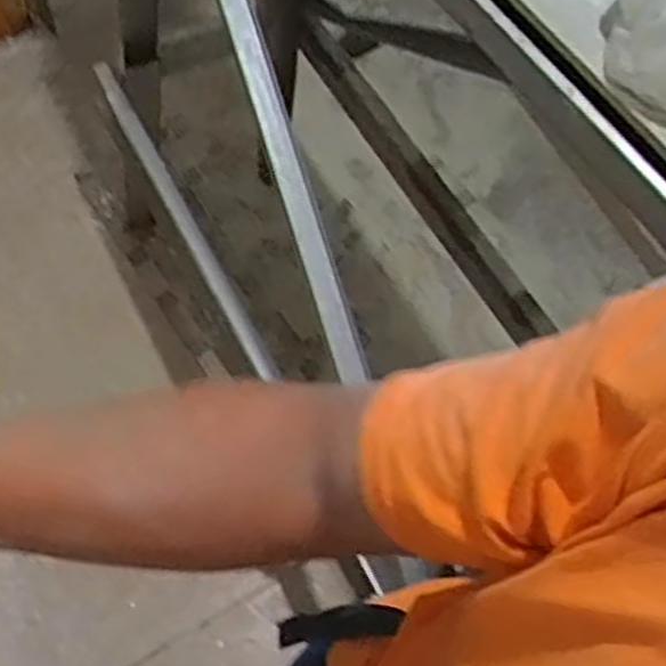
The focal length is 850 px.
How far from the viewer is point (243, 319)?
1.255 metres

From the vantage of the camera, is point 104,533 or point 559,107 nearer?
point 104,533

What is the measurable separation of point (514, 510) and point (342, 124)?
5.372 ft

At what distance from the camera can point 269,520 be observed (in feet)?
1.333

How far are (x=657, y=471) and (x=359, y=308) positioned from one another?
160.1cm

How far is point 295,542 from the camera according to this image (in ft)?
1.366

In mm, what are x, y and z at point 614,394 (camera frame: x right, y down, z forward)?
(93, 20, 287)

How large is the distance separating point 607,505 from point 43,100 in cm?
197.0

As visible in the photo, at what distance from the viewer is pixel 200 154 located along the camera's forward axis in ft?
6.239

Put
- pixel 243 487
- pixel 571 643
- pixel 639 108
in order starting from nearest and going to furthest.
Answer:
pixel 571 643
pixel 243 487
pixel 639 108

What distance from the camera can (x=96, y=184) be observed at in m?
1.955

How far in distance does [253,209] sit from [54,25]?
0.656 metres

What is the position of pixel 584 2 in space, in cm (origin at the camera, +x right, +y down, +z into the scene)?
(18.5, -24.5, 64.2)

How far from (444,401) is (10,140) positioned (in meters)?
1.883

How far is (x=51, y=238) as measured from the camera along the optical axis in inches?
73.17

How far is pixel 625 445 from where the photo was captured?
279 mm

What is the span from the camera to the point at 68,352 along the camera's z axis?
173.9cm

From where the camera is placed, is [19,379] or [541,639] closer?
[541,639]

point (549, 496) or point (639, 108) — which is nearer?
point (549, 496)

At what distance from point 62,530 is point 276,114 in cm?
66.6

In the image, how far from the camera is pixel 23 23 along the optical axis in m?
1.962

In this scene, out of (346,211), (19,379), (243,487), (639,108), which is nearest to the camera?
(243,487)

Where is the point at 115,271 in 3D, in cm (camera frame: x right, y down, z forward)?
(-46.7, -13.1, 181.3)
